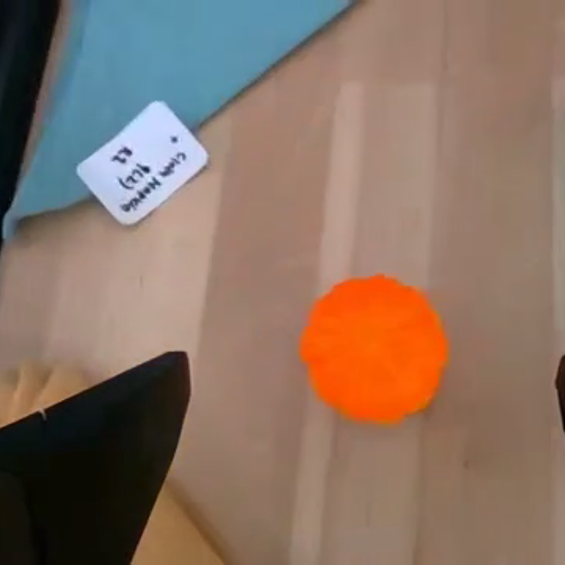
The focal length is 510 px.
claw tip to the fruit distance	5.4 centimetres
